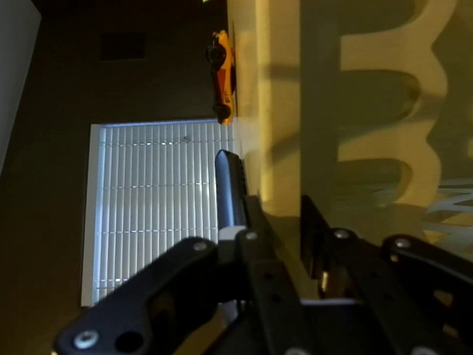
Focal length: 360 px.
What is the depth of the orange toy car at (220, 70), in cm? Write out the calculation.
True size ≈ 7.1 cm
Edge pixels: (219, 31), (222, 124)
Size in pixels = √((222 − 219)² + (124 − 31)²) = 93 px
Distance from the camera = focal length × true size / size in pixels = 360 × 7.1 / 93 = 27.5 cm
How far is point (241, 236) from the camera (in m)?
0.128
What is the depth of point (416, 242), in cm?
11.9
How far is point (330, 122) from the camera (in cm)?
15.4
